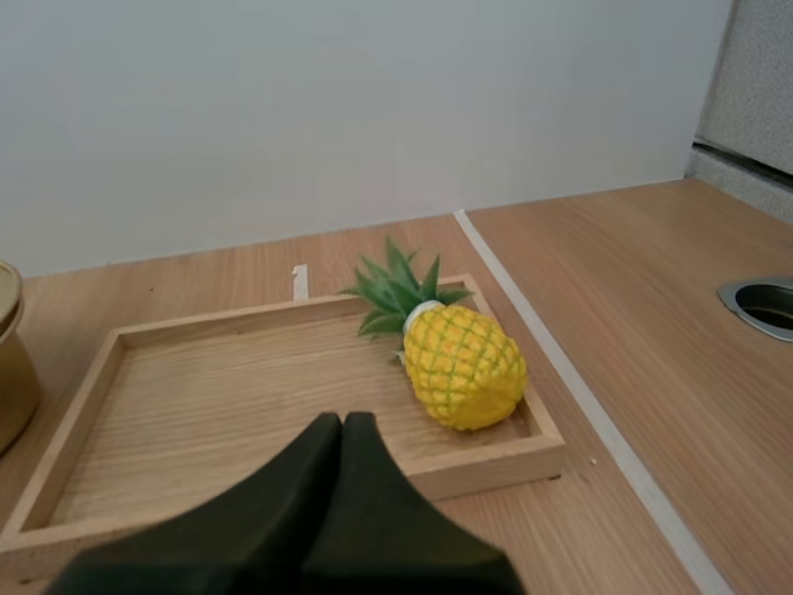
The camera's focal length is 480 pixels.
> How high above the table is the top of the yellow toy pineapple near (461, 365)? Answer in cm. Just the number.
6.7
